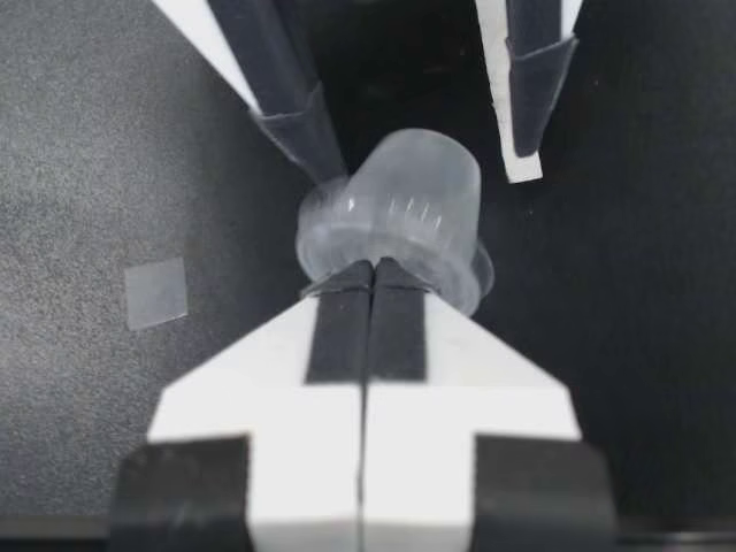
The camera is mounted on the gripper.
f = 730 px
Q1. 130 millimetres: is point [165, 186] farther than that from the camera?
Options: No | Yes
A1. Yes

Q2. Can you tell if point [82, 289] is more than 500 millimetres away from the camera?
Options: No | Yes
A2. No

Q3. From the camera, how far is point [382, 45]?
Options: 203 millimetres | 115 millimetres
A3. 203 millimetres

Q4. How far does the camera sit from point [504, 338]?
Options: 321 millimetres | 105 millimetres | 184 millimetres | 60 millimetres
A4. 184 millimetres

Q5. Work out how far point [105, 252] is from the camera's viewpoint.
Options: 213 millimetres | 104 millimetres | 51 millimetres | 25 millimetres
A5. 213 millimetres

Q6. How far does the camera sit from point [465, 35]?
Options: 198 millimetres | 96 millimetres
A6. 198 millimetres

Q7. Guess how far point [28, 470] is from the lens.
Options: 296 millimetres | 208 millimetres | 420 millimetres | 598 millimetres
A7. 208 millimetres

